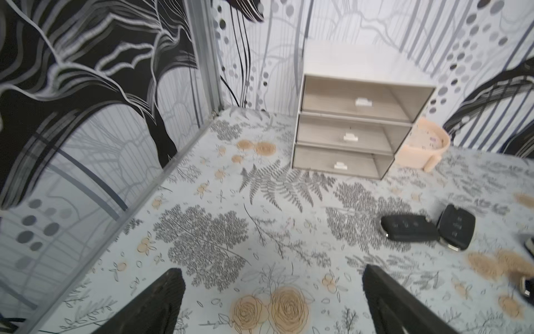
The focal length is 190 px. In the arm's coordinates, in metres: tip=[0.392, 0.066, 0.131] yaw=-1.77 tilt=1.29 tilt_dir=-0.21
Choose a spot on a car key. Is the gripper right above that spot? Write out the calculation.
Car key: at (405, 227)
Where the gripper would land: (263, 325)
Offset right in the picture ≈ 0.178 m
Offset up in the picture ≈ 0.093 m
Picture right, in the arm's axes = (cos(yaw), sin(yaw)) = (cos(-1.77), sin(-1.77)) = (-0.198, -0.980)
Picture up, in the arm's axes = (-sin(yaw), cos(yaw)) = (0.980, -0.198)
Move = offset right × picture right + offset up × picture up = 0.178 × (-0.198, -0.980) + 0.093 × (0.980, -0.198) = (0.056, -0.193) m
Goal = tip + move = (0.392, 0.066) + (0.056, -0.193) = (0.448, -0.127) m
Distance to move = √(0.056² + (-0.193)²) = 0.201 m
Lined up (within 0.02 m)? 0.201 ≥ 0.02, so no
